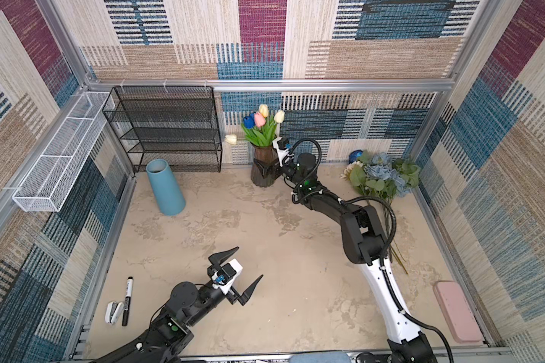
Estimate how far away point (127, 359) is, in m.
0.523
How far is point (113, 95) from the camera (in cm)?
94.3
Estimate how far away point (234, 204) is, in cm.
112.8
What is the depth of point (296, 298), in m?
0.877
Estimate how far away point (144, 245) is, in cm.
101.5
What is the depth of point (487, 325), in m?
0.866
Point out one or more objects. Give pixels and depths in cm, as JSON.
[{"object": "blue tulip", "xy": [248, 125], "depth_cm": 95.8}, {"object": "pink tulip", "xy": [260, 137], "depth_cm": 99.4}, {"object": "white wire mesh basket", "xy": [47, 185], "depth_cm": 71.6}, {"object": "black wire shelf rack", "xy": [178, 126], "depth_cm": 112.1}, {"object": "teal ceramic vase", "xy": [170, 200], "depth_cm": 105.0}]
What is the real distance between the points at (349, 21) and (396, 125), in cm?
47.7
